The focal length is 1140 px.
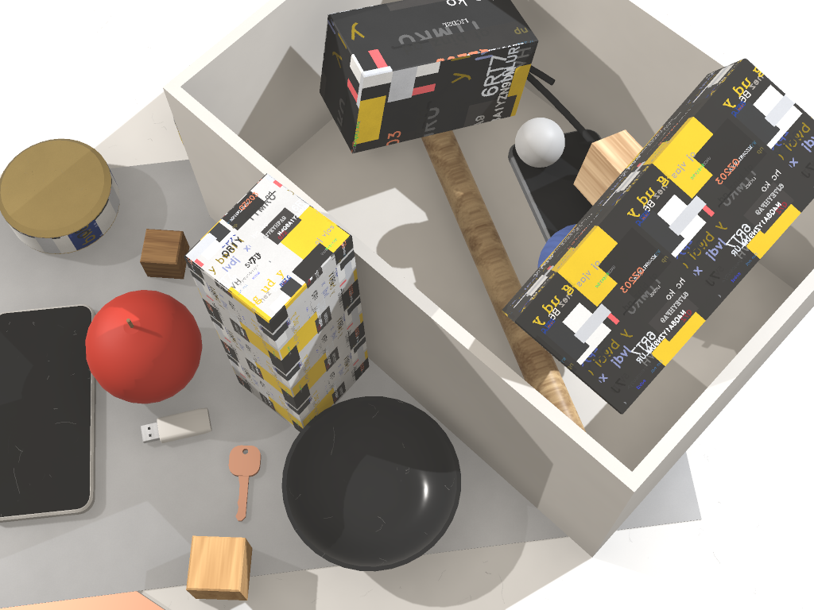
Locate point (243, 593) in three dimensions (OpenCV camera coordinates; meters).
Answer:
(-0.106, 0.187, 0.736)

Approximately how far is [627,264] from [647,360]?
54 mm

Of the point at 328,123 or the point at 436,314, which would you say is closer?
the point at 436,314

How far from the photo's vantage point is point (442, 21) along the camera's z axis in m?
0.774

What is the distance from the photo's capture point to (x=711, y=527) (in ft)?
2.523

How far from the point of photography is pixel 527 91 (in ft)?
2.987

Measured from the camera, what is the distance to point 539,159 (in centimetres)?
76.6

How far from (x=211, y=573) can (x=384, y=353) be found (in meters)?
0.185

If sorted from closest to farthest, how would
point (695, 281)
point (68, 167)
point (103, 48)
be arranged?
point (695, 281) < point (68, 167) < point (103, 48)

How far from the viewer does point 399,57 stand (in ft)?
2.453

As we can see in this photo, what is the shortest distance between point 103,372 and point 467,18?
1.127ft

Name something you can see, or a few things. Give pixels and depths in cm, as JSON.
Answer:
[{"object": "cube", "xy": [164, 253], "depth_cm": 82.9}, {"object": "plug", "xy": [177, 426], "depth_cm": 79.6}]

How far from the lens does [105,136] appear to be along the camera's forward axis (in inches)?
35.60

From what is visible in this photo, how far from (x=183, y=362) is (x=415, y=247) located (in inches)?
7.79

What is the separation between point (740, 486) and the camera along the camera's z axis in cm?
78.0

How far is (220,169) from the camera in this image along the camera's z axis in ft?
2.476

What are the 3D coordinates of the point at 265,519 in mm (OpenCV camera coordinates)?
(-97, 147, 776)
